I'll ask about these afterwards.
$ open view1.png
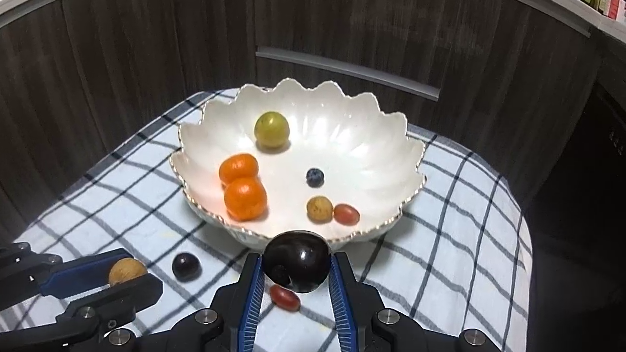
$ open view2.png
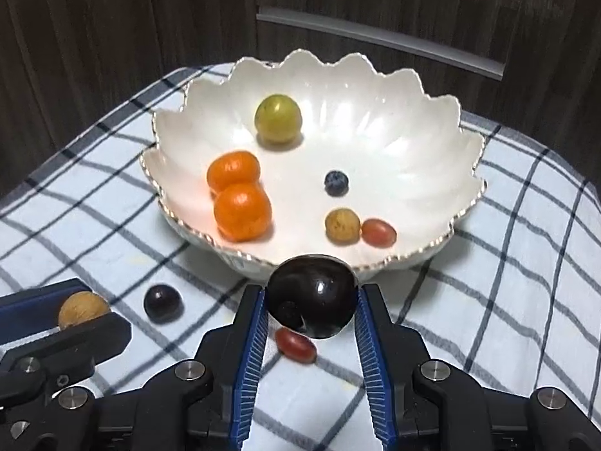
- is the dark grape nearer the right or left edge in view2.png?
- left
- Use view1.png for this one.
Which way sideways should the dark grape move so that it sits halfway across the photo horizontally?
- right
